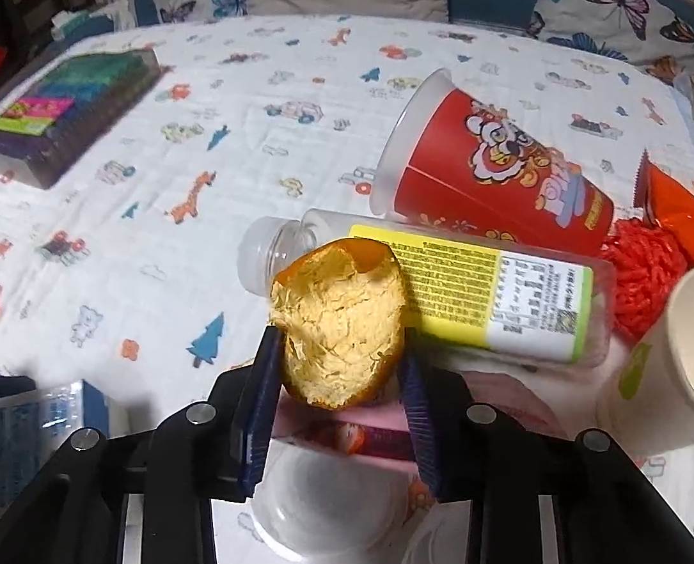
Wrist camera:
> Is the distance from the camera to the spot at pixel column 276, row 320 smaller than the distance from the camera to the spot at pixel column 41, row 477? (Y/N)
N
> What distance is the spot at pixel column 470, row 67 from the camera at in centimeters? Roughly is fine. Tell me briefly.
35 cm, roughly.
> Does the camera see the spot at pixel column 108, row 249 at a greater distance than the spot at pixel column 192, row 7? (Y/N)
N
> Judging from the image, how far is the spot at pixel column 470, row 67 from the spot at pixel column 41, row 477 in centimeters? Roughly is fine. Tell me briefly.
About 43 cm, straight-line.
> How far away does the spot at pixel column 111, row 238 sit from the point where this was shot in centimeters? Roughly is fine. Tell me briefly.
I'd say 25 cm.
